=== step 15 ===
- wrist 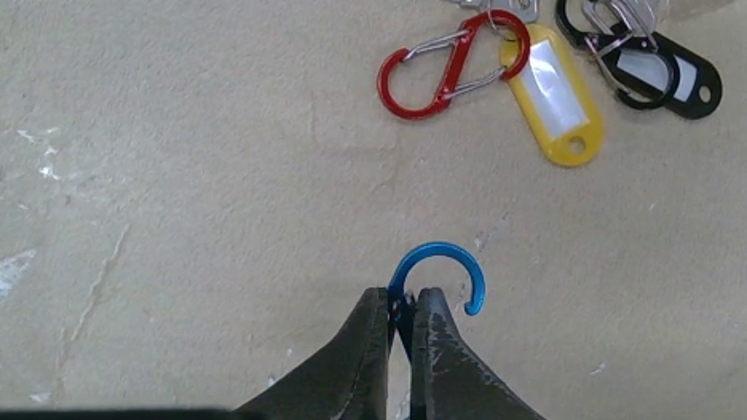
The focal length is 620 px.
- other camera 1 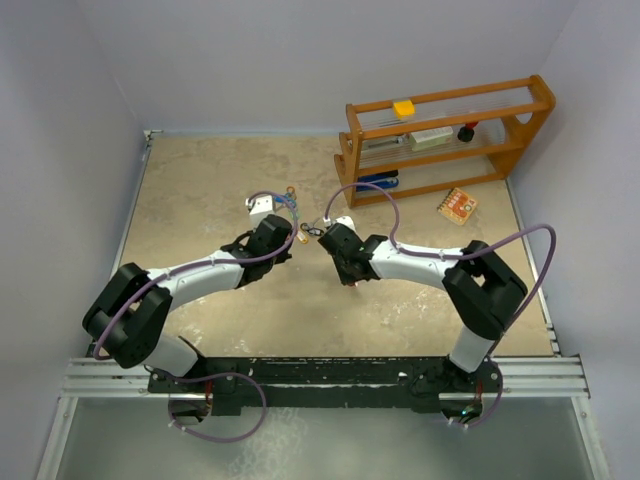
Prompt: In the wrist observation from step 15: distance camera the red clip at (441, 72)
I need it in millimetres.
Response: 198

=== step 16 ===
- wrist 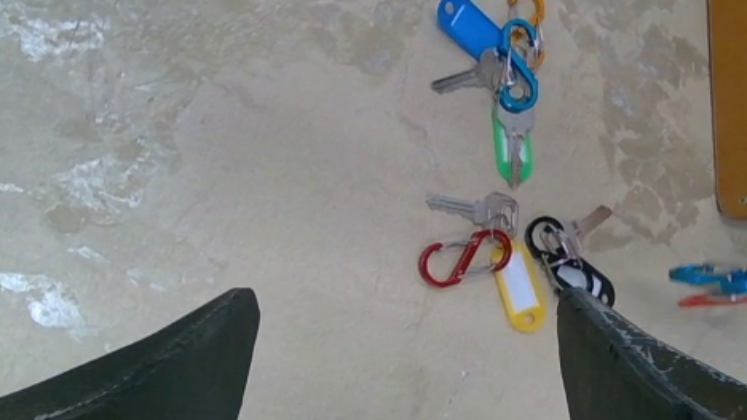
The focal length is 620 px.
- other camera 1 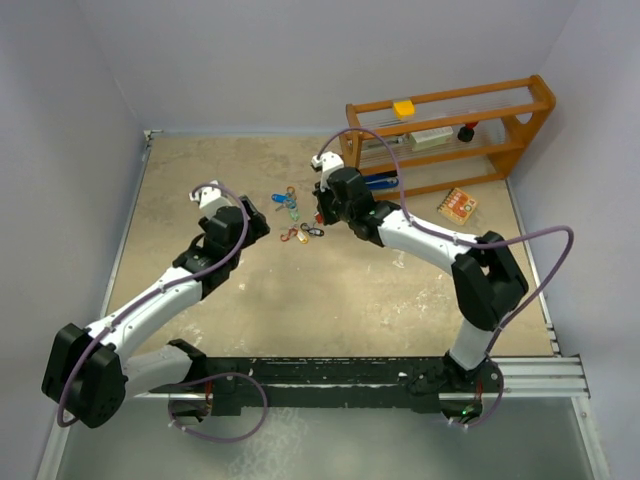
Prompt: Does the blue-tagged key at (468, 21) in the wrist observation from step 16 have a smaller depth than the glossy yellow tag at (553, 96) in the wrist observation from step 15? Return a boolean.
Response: false

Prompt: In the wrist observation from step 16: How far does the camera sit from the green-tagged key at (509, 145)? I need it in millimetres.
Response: 340

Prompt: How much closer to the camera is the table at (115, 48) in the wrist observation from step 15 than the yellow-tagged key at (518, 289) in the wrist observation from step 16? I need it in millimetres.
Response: 149

